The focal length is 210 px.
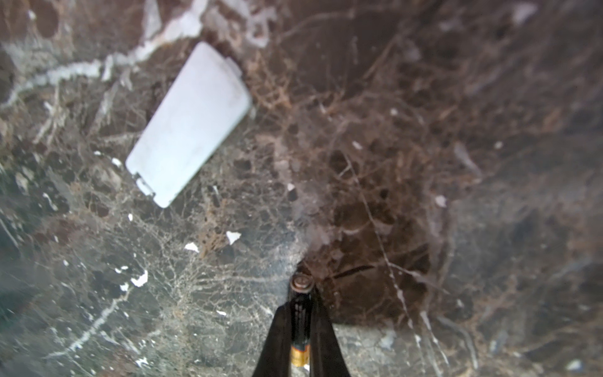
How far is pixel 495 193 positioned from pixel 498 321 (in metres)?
0.044

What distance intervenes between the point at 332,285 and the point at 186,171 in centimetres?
7.4

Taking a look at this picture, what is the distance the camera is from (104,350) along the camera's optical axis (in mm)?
193

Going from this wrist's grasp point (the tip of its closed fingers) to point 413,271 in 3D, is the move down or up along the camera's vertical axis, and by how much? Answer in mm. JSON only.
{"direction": "up", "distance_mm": 25}

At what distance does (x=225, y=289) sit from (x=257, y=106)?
0.289 feet

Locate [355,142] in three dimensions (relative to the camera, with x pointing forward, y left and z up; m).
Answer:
(0.068, -0.018, 0.016)

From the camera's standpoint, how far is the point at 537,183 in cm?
5.7

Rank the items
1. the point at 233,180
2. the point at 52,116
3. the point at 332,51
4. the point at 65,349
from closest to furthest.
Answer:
the point at 332,51, the point at 233,180, the point at 52,116, the point at 65,349

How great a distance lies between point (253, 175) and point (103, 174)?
91 mm

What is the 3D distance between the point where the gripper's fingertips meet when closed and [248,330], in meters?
0.040

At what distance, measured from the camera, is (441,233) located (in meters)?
0.069

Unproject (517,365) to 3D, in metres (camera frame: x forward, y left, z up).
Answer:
(0.076, -0.079, -0.057)

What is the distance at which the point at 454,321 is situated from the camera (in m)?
0.078

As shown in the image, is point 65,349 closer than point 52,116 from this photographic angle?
No

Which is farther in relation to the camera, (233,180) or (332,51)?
(233,180)

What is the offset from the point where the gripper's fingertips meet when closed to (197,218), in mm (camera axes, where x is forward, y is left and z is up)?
(7, 48, 40)

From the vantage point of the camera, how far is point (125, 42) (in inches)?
3.25

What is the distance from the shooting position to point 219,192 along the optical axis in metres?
0.092

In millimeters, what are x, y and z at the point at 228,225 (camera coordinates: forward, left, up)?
(97, 32, -13)

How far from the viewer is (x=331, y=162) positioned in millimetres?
73

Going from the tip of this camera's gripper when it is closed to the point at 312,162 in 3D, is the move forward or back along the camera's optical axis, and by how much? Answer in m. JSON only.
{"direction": "back", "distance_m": 0.019}

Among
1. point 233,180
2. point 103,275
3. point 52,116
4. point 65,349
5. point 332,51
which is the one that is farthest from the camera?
point 65,349

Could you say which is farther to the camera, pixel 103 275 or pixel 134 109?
pixel 103 275

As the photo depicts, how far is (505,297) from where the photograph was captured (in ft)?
0.228

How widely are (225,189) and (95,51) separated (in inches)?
2.99

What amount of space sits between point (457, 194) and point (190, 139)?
3.64 inches

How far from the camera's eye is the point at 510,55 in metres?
0.051
